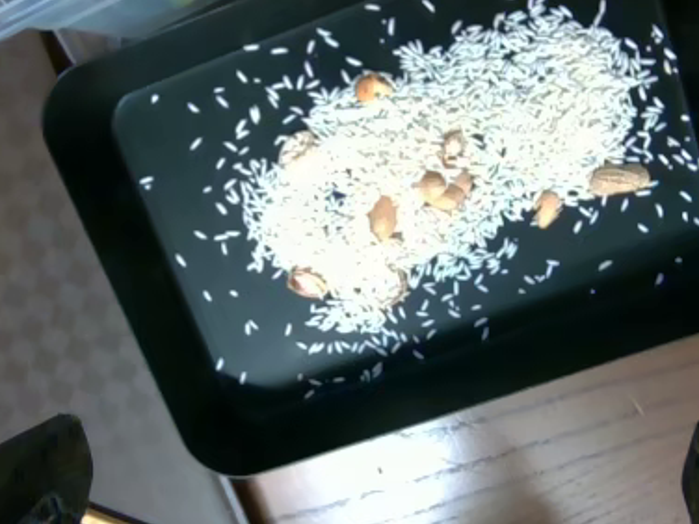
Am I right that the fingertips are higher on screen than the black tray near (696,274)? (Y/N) N.
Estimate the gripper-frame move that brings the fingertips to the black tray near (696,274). Right: 14.9 cm, down: 5.8 cm and forward: 18.4 cm.
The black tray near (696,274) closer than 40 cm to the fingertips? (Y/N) Y.
